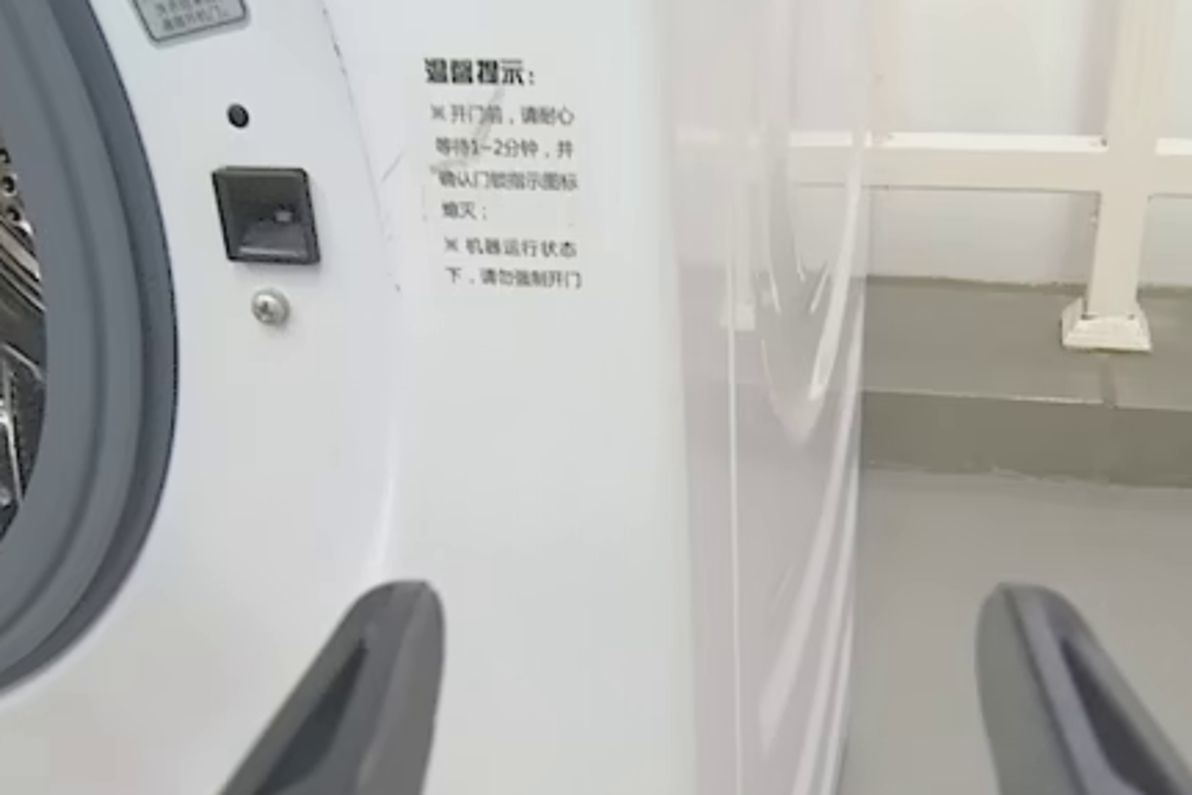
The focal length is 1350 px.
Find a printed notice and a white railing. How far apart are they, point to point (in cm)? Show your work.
Printed notice: at (503, 120), depth ~ 26.3 cm
White railing: at (1127, 167), depth ~ 114.2 cm
Difference across the image ~ 48.2 cm
Depth difference = 114.2 - 26.3 = 87.9 cm
Total distance = sqrt(difference across the image**2 + depth difference**2) = sqrt(48.2**2 + 87.9**2) = 100.2 cm
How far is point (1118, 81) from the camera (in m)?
1.11
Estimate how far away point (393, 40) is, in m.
0.26
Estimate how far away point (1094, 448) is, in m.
1.12
